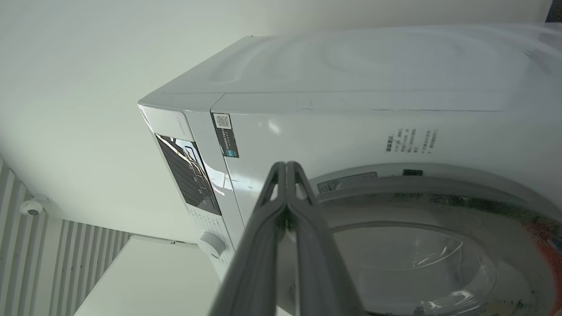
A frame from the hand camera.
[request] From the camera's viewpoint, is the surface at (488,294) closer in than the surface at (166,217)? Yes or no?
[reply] yes
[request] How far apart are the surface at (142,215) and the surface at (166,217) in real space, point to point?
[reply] roughly 0.19 m
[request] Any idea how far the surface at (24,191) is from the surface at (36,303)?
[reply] roughly 0.99 m
